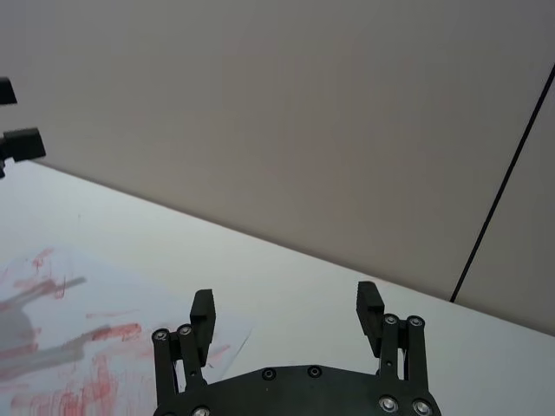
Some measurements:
Question: Need depth of the surface at (358, 343) from the camera. (in centimetres) Roughly is fine.
Answer: I'd say 34 cm.

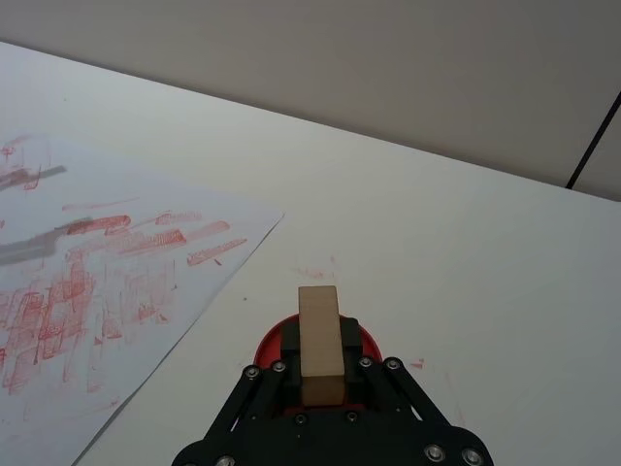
Question: Need depth of the surface at (476, 265) from the camera. (in centimetres) Roughly is fine.
Answer: I'd say 25 cm.

